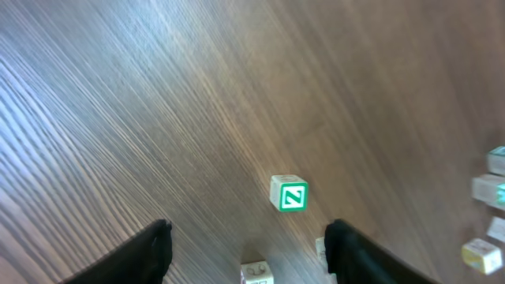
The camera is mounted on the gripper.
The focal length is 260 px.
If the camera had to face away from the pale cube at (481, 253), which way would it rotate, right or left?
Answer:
left
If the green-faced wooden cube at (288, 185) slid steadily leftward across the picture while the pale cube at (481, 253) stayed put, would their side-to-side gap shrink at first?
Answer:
no
